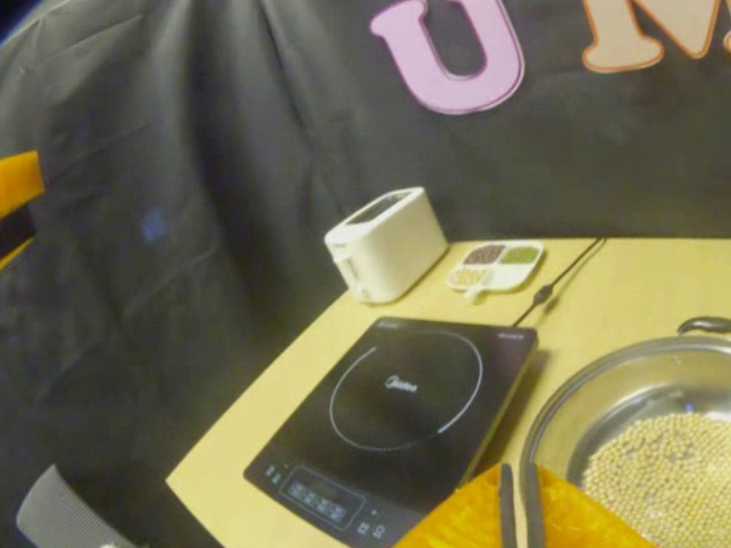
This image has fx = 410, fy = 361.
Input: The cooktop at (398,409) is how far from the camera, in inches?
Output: Roughly 16 in from the viewpoint.
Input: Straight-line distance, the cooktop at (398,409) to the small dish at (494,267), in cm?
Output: It's about 38 cm.
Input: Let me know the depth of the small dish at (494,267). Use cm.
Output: It's 67 cm away.
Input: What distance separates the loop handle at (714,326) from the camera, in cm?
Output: 32 cm or so.
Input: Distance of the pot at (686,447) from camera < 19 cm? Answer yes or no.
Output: no
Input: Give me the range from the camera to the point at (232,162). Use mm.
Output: Approximately 872 mm.
